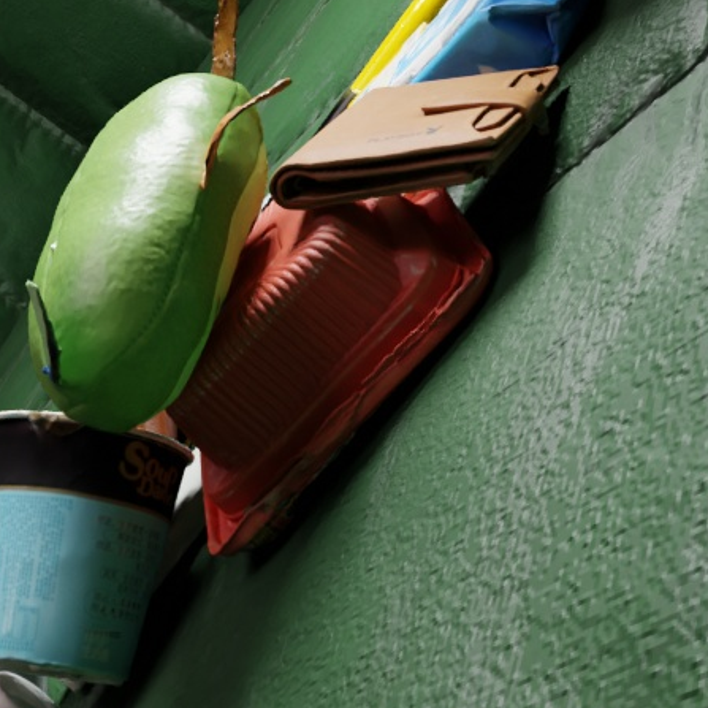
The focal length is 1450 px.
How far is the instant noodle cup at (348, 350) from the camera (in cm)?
69.1
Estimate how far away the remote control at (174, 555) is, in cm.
78.8
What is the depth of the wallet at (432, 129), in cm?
67.3
